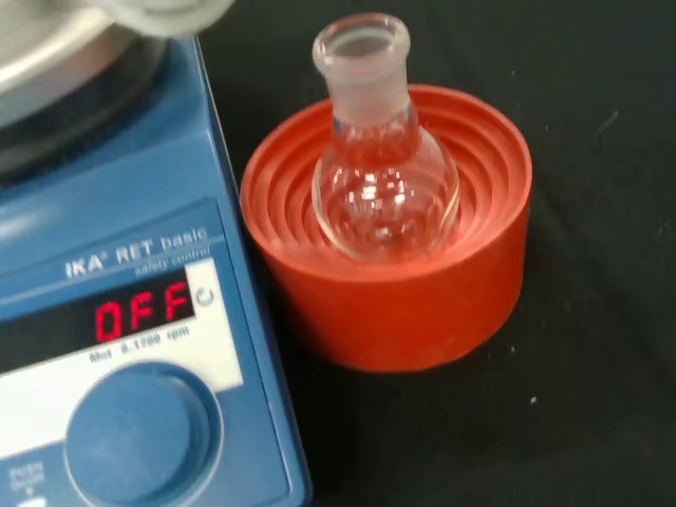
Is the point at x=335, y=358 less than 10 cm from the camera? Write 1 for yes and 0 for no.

0

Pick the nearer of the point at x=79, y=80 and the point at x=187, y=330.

The point at x=187, y=330.

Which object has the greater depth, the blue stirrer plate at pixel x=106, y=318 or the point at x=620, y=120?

The point at x=620, y=120.

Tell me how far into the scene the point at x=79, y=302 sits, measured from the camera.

19 cm.

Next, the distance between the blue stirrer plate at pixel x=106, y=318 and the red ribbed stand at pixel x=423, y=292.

9 cm.

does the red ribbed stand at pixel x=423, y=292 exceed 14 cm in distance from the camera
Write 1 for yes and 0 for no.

1

